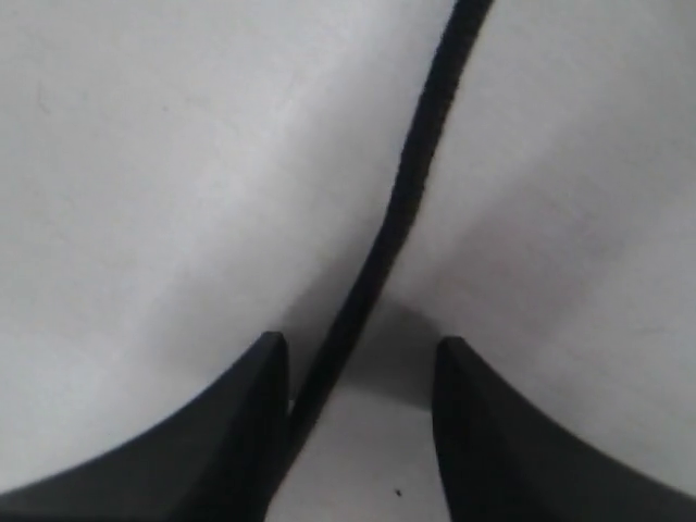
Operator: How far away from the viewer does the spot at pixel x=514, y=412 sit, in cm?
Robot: Around 8.5 centimeters.
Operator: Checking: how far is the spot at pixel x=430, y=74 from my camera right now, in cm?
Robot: It's 11.5 centimeters away.
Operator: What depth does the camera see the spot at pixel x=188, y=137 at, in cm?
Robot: Roughly 12.1 centimeters from the viewpoint.
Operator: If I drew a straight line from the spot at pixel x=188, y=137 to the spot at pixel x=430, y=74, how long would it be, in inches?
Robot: Looks like 2.2 inches.
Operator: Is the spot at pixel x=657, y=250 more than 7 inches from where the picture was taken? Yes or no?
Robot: No
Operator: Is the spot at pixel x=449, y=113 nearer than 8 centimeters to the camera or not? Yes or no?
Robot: No
